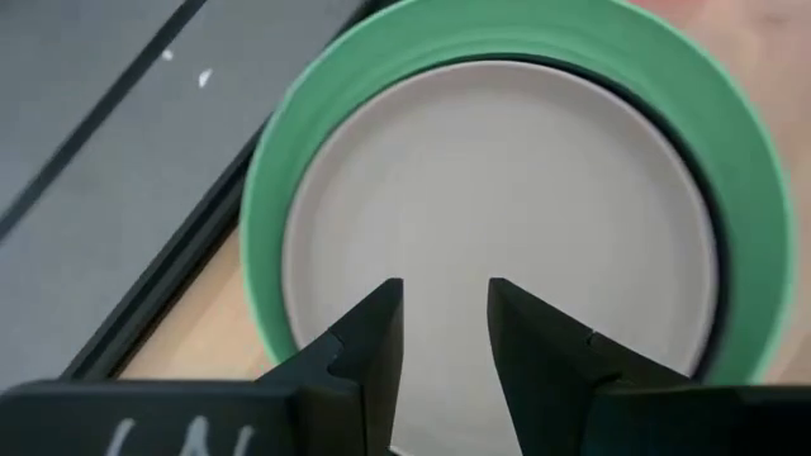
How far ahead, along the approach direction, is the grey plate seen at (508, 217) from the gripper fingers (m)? 0.093 meters.
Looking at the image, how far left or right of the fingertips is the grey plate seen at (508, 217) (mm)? Right by 38 millimeters.
